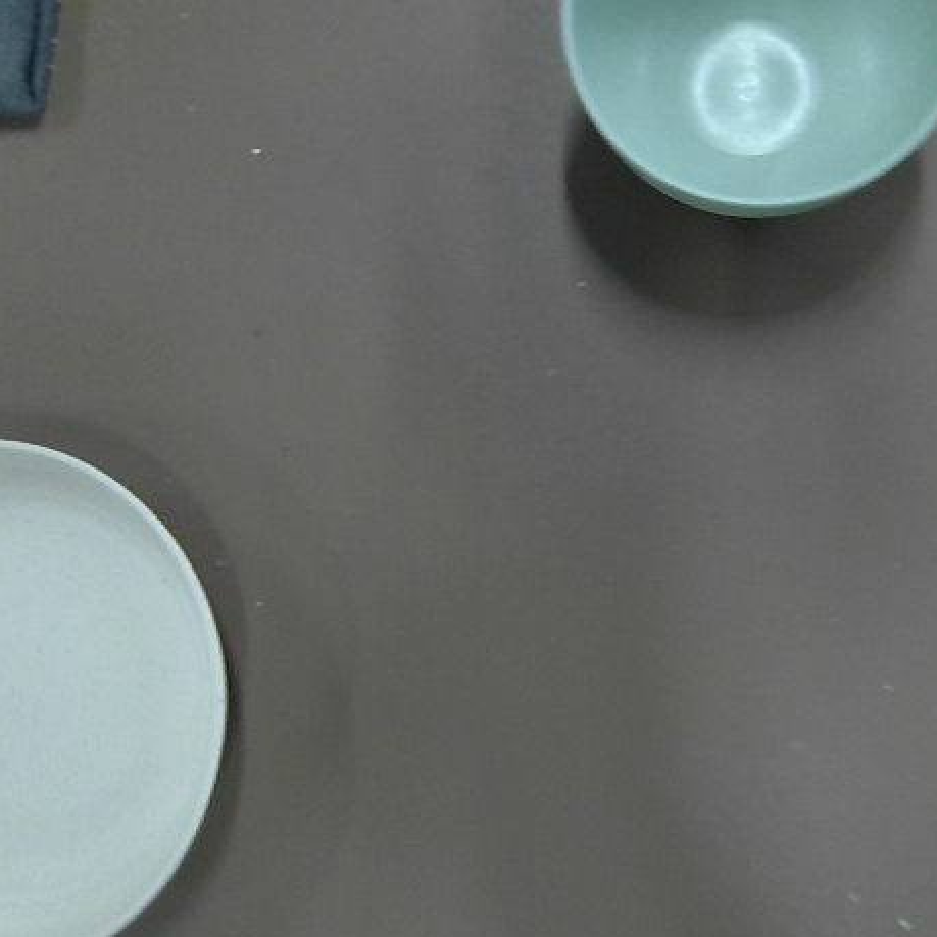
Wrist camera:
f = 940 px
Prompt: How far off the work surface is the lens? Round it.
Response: around 14 inches

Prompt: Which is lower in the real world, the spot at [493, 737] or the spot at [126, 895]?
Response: the spot at [493, 737]

